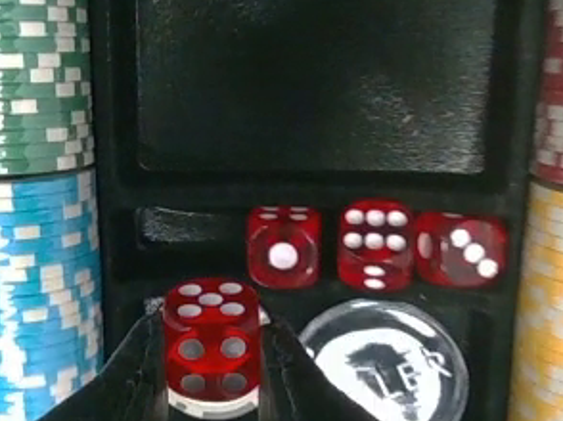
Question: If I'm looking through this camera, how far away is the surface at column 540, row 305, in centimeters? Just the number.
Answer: 17.9

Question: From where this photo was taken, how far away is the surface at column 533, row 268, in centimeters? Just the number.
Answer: 18.1

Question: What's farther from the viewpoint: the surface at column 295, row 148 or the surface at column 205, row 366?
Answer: surface at column 295, row 148

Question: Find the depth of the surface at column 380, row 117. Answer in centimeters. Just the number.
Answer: 19.8

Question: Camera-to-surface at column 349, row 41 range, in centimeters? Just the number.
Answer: 19.3

